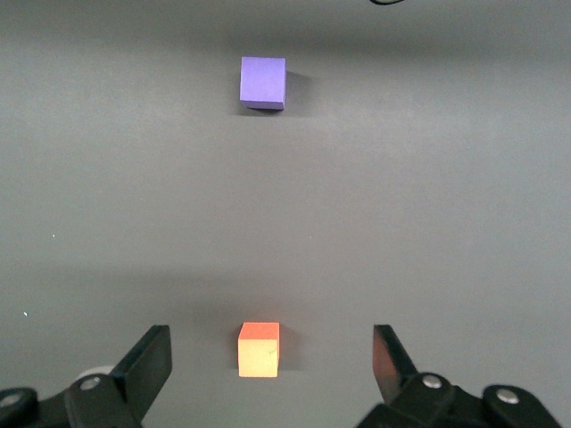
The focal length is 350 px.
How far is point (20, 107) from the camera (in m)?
0.55
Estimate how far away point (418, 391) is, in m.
0.10
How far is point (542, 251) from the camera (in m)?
0.56
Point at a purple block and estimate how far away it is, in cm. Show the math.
Pixel: (262, 79)
Edges: (262, 108), (263, 58)
Apparent span = sqrt((263 - 262)^2 + (108 - 58)^2) = 50 px
Actual span ≈ 6.7 cm
Depth = focal length * actual span / apparent span = 350 * 6.7 / 50 = 46.9 cm
